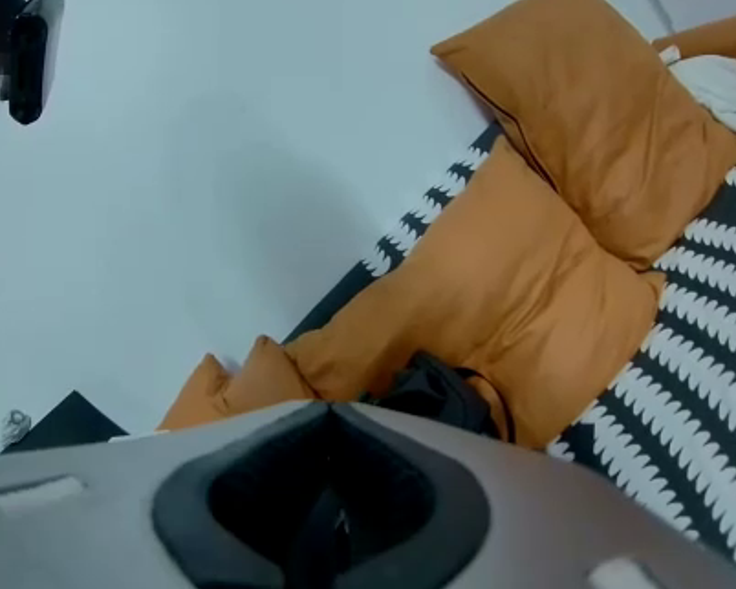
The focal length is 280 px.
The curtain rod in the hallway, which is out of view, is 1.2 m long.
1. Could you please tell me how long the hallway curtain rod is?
1.2 m
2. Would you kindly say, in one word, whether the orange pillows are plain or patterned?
Plain
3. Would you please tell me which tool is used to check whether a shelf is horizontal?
A spirit level
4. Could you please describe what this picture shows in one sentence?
Orange pillows and a dark item with a strap lie on a black and white fabric beside a pale wall, with part of a gripper in the foreground.
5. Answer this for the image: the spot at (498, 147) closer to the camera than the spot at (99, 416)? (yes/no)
Yes.
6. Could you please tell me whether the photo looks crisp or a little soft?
A little soft
